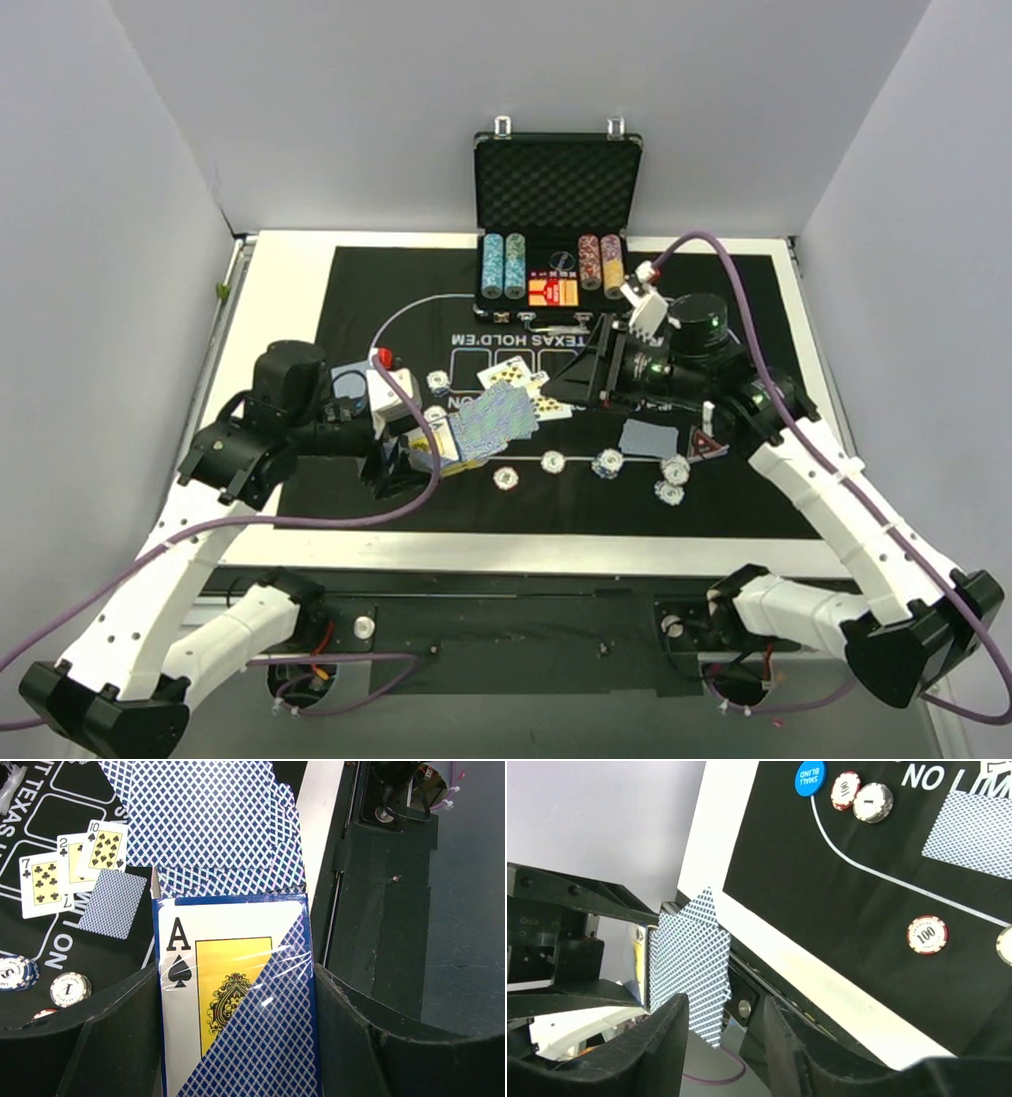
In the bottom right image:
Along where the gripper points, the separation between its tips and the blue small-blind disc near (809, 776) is 16.0 in.
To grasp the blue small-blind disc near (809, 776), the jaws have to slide right.
